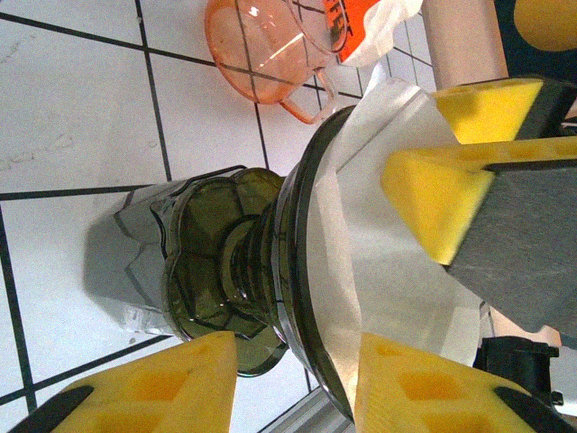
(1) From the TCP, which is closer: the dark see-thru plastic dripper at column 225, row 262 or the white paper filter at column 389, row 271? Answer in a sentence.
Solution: Of the dark see-thru plastic dripper at column 225, row 262 and the white paper filter at column 389, row 271, the one with less distance to the fingertips is the white paper filter.
